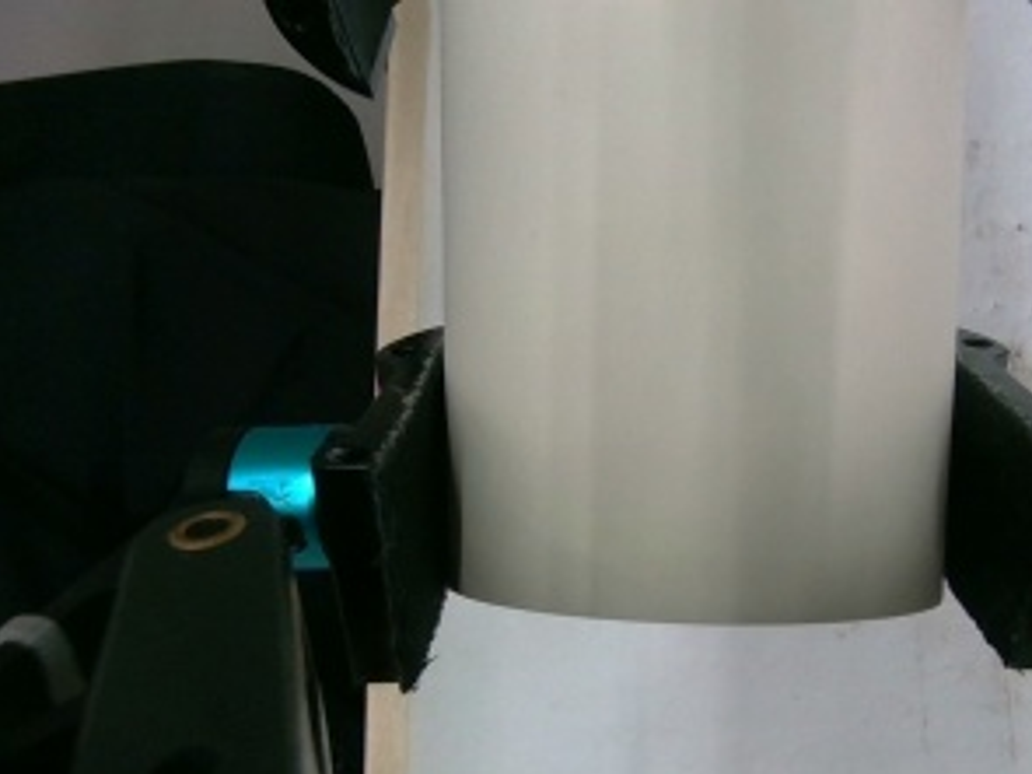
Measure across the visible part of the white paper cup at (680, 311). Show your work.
Actual size ≈ 5.8 cm
Edges: (446, 311), (953, 311)
Size in the image = 953 − 446 = 507 px
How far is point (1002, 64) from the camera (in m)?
0.23
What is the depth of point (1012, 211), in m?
0.23
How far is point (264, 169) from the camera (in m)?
0.45
